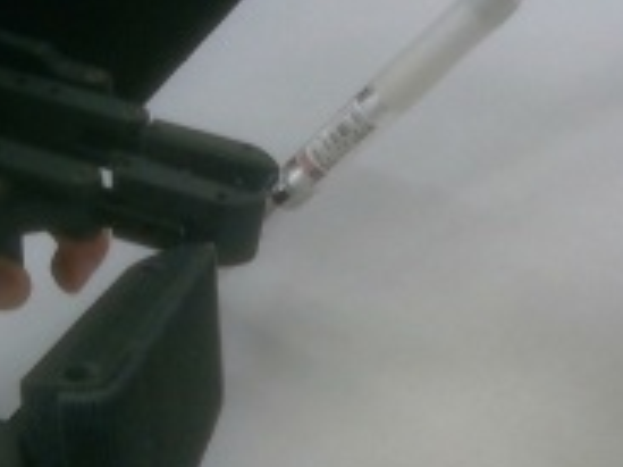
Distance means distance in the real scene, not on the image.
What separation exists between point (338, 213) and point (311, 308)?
44mm

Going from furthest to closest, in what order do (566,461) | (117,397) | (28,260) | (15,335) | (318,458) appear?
(28,260) > (15,335) > (318,458) > (566,461) > (117,397)

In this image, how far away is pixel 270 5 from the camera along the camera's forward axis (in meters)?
0.478

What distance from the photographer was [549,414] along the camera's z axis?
0.575 ft

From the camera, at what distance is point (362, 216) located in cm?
27.4

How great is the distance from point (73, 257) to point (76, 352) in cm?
16.7

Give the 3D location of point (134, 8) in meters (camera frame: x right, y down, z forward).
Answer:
(-0.215, -0.276, 0.934)

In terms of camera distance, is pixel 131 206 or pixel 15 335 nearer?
pixel 131 206

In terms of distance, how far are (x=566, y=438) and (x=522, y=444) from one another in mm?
11

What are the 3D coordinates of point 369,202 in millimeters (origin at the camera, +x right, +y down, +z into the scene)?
(22, -11, 278)

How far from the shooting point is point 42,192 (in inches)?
7.58

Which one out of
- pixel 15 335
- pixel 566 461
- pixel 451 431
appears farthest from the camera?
pixel 15 335

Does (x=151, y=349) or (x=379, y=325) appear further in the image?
(x=379, y=325)

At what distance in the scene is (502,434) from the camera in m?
0.180

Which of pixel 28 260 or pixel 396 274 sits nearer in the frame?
pixel 396 274

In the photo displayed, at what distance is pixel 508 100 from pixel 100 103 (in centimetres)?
14.0

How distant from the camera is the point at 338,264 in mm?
265

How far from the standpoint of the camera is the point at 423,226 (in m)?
0.249

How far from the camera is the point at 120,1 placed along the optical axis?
0.930 metres

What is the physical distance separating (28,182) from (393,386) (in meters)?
0.112

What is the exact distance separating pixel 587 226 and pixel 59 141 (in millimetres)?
156

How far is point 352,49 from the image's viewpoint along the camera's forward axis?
1.209ft

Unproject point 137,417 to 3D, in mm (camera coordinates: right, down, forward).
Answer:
(-16, 17, 71)
